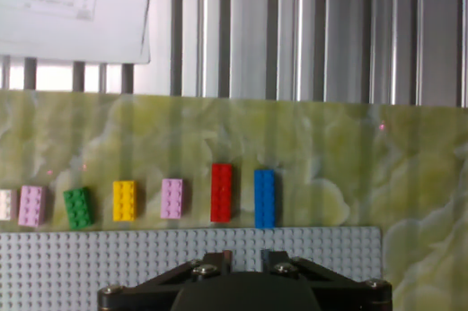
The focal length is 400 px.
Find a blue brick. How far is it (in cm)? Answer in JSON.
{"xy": [265, 209], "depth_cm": 33.1}
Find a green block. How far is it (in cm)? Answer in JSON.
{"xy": [77, 200], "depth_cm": 32.5}
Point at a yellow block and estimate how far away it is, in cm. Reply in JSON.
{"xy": [123, 186], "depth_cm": 32.6}
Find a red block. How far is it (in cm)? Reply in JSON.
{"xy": [221, 179], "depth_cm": 32.8}
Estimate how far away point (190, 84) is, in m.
0.339
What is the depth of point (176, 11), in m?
0.338
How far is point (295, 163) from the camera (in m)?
0.340
